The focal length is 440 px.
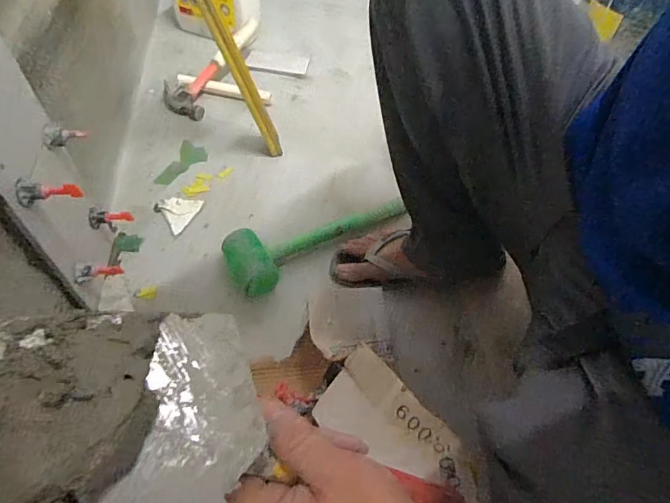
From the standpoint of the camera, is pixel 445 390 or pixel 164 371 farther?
pixel 445 390

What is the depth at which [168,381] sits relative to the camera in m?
0.207

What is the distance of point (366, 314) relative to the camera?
0.594m

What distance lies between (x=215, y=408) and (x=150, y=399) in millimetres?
32

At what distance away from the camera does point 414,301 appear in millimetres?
694

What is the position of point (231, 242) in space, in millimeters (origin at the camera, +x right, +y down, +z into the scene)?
(-161, -14, 684)

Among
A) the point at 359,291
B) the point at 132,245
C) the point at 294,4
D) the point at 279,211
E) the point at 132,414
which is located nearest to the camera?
the point at 132,414

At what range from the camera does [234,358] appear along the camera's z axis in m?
0.226

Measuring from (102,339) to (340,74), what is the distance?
40.24 inches

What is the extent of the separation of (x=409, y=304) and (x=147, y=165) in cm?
56.1

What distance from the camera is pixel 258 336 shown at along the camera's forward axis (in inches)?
25.63

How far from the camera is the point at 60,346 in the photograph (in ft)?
0.597

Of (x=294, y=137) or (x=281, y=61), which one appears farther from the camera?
(x=281, y=61)

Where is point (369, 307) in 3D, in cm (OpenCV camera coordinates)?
(4.6, 7.6, 60.1)

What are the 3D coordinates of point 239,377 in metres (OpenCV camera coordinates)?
(-0.048, 0.063, 0.222)

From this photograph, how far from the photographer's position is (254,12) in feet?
3.496

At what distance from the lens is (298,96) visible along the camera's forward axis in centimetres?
103.2

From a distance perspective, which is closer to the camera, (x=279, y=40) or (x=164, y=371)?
(x=164, y=371)

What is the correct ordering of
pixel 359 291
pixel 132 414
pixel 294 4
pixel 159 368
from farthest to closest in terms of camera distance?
pixel 294 4 > pixel 359 291 > pixel 159 368 > pixel 132 414

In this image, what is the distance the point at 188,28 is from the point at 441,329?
1079 mm

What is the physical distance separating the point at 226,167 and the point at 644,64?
702mm

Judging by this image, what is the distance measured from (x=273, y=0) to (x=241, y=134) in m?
0.576

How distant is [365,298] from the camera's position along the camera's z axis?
23.82 inches
